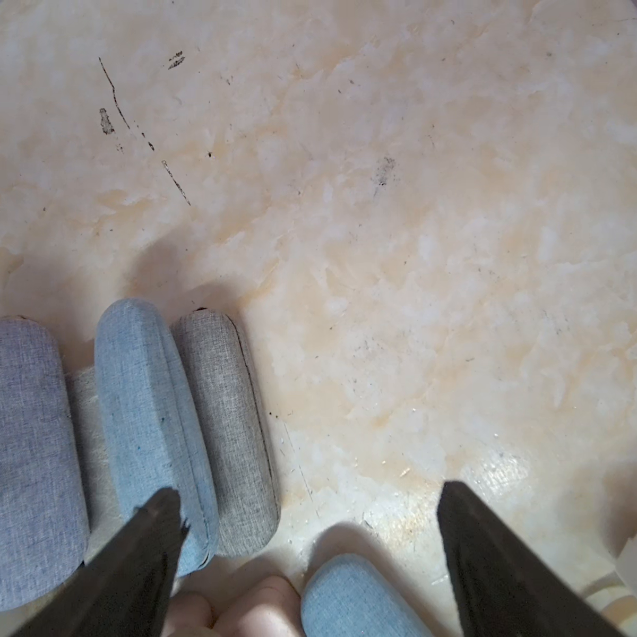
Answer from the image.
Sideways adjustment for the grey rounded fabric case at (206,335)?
left: 72 mm
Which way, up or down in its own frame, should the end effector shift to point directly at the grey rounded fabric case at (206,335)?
down
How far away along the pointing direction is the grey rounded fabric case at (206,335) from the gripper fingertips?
155 mm
